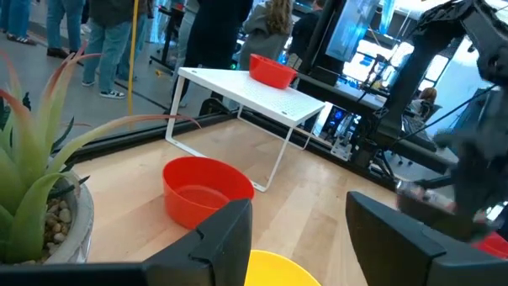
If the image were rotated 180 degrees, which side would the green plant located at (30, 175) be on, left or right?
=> Right
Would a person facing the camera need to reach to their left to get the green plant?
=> No
